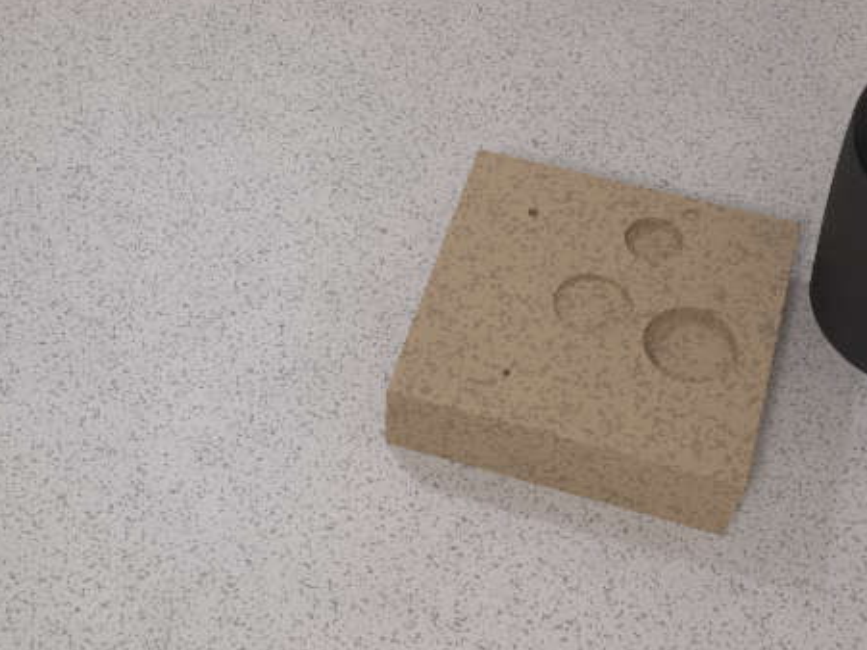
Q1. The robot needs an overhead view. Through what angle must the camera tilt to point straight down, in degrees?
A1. 37 degrees

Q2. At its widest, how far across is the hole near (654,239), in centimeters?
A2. 4 cm

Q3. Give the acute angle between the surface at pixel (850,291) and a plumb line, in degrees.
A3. 6 degrees

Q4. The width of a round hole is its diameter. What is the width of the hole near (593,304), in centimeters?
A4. 5 cm

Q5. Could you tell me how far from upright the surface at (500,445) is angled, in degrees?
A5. 0 degrees

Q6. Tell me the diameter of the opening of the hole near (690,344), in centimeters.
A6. 5 cm

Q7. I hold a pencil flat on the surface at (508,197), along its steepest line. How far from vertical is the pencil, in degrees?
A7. 90 degrees

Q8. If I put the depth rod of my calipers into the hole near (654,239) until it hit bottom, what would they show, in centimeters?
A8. 1 cm

